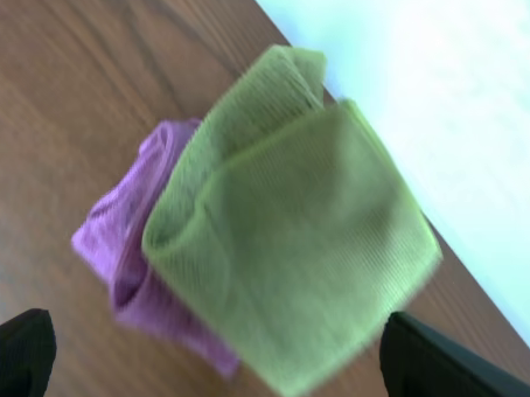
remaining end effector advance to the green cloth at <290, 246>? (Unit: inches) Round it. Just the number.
4
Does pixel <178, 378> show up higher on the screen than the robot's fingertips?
No.
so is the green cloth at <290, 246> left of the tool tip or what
No.
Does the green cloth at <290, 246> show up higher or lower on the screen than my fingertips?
Higher.
